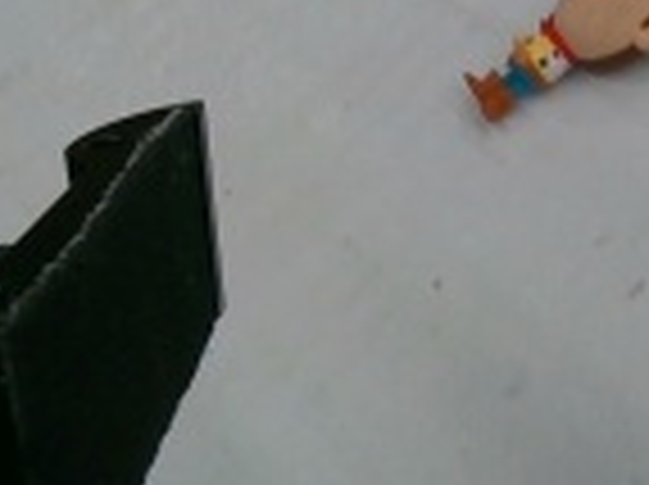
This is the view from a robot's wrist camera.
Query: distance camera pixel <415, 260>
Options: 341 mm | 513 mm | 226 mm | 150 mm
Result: 226 mm
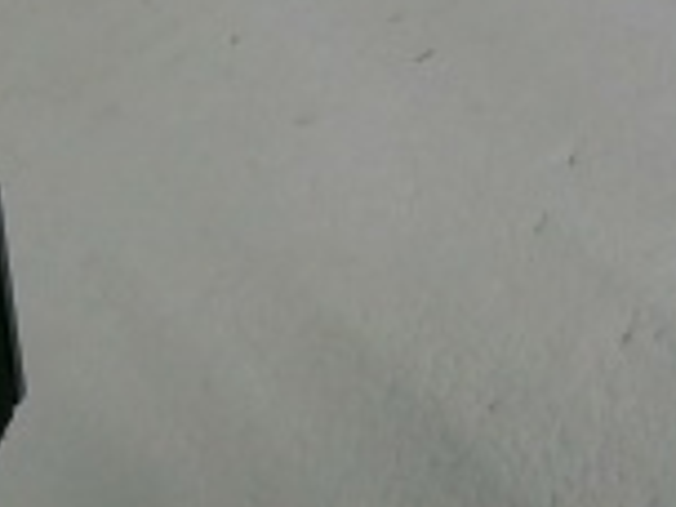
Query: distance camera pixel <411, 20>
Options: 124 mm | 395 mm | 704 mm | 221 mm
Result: 221 mm
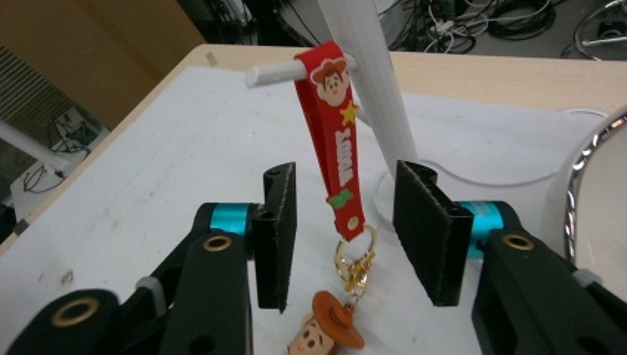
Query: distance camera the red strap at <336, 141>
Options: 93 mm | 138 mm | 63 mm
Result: 138 mm
